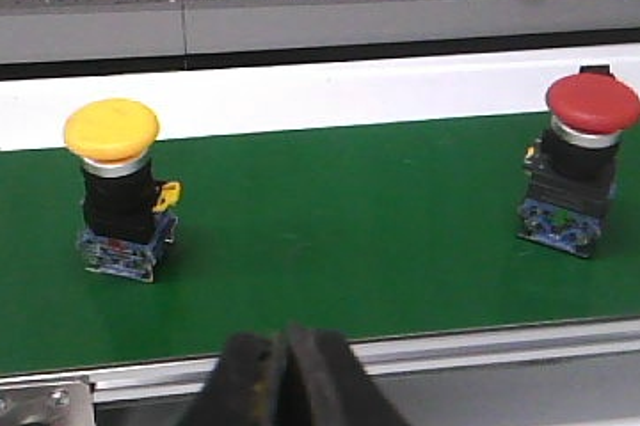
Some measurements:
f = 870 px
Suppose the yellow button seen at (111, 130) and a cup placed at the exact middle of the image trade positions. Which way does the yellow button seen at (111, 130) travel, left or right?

Right

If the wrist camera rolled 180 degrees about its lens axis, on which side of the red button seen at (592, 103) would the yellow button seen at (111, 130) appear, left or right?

Right

